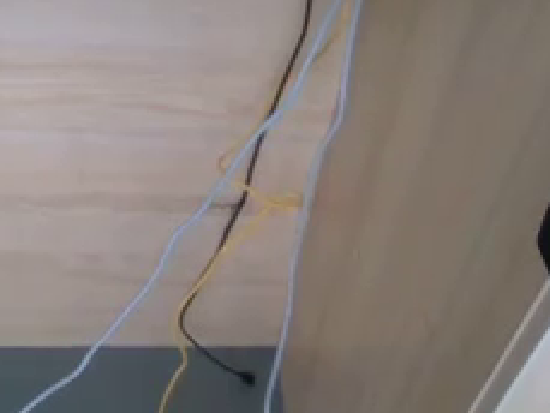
> distance camera the point at (275, 409)
In cm, please.
about 116.9 centimetres
> Which is more close to camera, the point at (392, 258) or the point at (97, 82)?
the point at (392, 258)
> What distance is the point at (219, 296) from the camera at (cm)?
about 115.4 centimetres
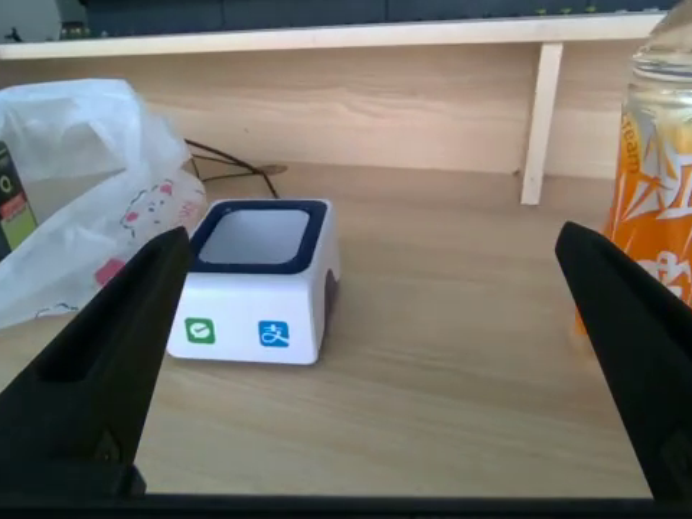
> distance camera the point at (81, 398)
In cm, please.
about 7.2 centimetres
> Which is more close to camera, the point at (32, 127) or the point at (691, 375)?
the point at (691, 375)
> What distance is the point at (653, 392) from the camera at (cm)?
about 8.3 centimetres
